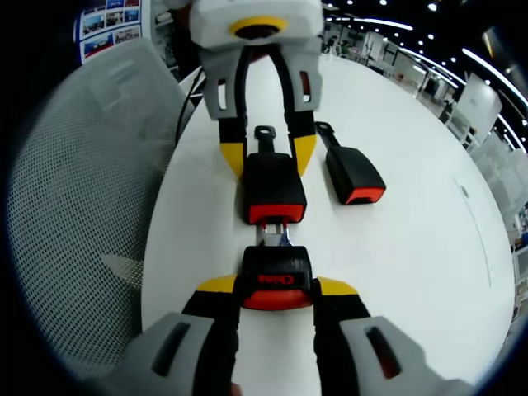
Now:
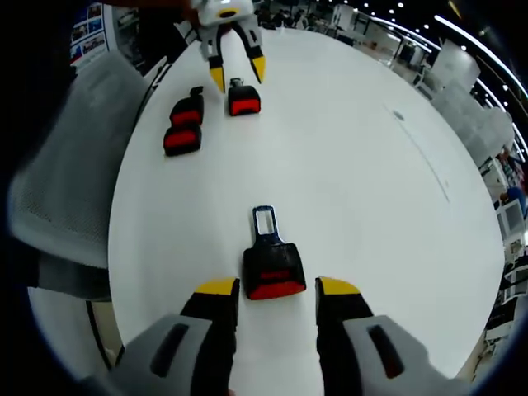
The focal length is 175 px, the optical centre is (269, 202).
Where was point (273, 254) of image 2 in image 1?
moved
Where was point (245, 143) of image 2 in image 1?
[367, 267]
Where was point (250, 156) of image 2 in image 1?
[374, 290]
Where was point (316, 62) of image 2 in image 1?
[386, 110]
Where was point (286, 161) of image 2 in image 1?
[406, 292]
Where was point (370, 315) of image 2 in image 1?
on the gripper
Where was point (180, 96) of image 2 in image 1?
hidden
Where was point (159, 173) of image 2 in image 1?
hidden
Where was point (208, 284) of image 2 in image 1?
on the gripper
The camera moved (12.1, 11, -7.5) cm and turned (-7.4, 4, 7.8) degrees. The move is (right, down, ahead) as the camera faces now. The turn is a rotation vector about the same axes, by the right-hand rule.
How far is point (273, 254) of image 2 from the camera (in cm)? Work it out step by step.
Match in image 1: it moved, so can't triangulate
Depth ≈ 13.7 cm
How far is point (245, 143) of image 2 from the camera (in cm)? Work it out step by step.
Match in image 1: (367, 267)
Lens distortion: too large to triangulate
Depth ≈ 22.6 cm
